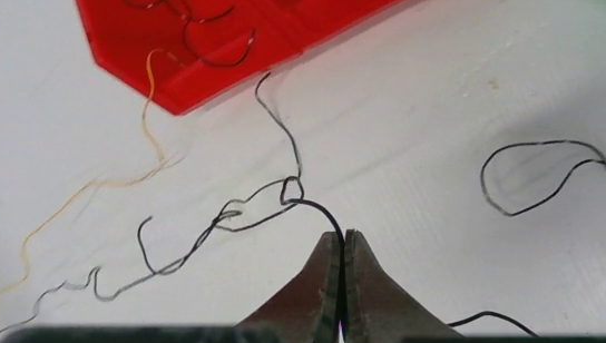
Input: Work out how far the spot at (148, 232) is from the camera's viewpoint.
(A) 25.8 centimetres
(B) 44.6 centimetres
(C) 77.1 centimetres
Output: (B) 44.6 centimetres
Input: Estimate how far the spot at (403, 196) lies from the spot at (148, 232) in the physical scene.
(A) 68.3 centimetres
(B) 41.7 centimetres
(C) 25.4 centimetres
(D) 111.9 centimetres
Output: (C) 25.4 centimetres
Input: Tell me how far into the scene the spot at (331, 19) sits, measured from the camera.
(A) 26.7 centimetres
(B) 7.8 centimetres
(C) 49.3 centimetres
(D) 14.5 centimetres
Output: (A) 26.7 centimetres
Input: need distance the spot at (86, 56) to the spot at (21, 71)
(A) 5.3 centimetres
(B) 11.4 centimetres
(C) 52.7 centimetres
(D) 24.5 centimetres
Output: (B) 11.4 centimetres
